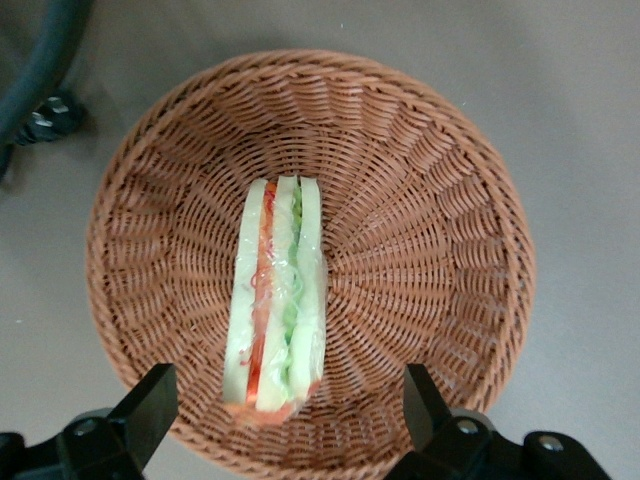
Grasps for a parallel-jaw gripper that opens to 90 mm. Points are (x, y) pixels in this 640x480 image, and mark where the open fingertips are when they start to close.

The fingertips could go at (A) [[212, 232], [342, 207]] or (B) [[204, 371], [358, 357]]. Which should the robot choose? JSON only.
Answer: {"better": "B", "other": "slips"}

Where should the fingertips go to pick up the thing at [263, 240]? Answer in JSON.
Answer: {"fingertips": [[203, 362], [350, 332]]}

